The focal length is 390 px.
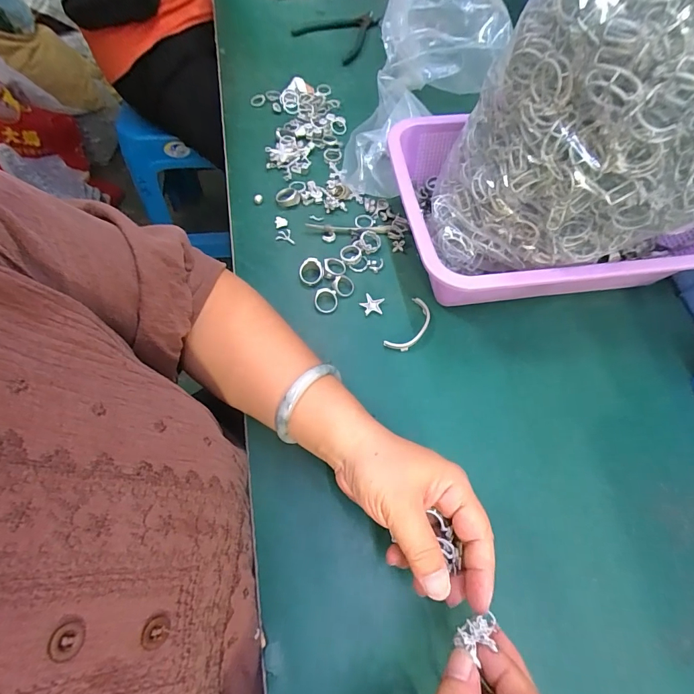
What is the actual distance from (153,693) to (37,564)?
0.256ft

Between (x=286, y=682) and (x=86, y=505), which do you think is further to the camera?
(x=286, y=682)

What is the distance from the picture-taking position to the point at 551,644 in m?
0.273

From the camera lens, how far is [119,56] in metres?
0.747

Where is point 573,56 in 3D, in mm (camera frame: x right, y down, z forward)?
(128, -164, 220)

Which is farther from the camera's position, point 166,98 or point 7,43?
point 7,43

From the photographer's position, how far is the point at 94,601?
0.169 m

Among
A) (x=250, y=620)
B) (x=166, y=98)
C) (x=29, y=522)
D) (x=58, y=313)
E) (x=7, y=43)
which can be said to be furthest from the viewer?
(x=7, y=43)

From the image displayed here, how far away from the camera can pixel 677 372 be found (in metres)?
0.385

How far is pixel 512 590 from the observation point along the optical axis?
289 mm

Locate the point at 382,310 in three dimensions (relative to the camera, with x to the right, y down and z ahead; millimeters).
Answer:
(36, -37, 396)

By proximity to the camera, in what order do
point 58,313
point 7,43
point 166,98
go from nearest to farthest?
point 58,313
point 166,98
point 7,43

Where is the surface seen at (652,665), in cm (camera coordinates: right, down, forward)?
(21.4, 22.3, 27.4)

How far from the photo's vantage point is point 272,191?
0.456 metres

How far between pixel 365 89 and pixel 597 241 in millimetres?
376

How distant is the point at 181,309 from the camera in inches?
11.05

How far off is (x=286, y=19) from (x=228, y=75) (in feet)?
0.597

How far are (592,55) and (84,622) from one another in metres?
0.374

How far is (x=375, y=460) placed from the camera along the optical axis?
0.811 ft

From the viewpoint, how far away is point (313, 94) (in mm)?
539

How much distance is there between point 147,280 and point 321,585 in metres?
0.249

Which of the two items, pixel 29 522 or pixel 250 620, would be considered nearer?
pixel 29 522

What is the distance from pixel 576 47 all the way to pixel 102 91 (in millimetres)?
1595
